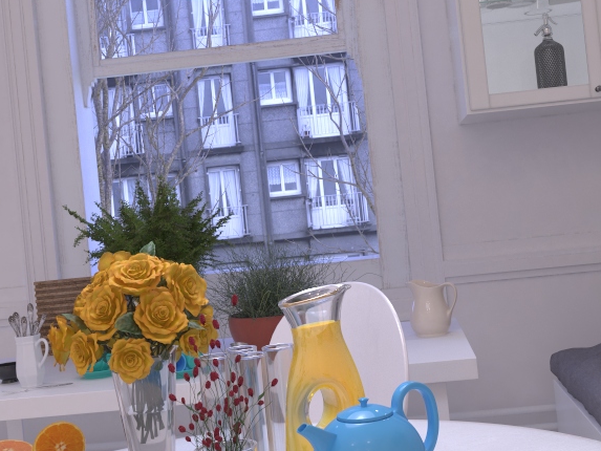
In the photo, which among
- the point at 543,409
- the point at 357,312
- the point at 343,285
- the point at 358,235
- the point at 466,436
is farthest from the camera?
the point at 358,235

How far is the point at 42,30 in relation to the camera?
333 centimetres

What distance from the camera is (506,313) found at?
3.16 m

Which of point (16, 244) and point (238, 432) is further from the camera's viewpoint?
point (16, 244)

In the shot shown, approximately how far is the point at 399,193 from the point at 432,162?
166 millimetres

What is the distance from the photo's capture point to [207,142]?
6629mm

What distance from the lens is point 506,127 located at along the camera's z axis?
3.14 metres

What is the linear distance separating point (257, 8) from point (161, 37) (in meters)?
0.37

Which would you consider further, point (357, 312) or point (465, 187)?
point (465, 187)

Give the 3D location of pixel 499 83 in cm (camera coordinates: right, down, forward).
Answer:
(60, -43, 275)

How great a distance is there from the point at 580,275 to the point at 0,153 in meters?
2.06

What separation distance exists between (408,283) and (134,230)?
0.80 meters

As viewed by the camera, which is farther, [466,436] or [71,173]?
[71,173]

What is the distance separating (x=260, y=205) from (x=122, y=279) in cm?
536

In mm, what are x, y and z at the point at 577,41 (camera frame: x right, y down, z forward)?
(825, -548, 2720)

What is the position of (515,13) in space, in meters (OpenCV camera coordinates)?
(0.64, -0.64, 2.74)

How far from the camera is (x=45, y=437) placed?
4.62 feet

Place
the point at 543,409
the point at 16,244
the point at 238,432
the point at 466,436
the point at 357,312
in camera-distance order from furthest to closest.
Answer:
the point at 16,244, the point at 543,409, the point at 357,312, the point at 466,436, the point at 238,432

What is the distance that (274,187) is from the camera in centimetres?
659

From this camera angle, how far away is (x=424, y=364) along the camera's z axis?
7.15ft

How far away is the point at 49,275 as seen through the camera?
331cm

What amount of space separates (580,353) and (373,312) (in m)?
1.20

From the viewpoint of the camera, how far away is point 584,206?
123 inches
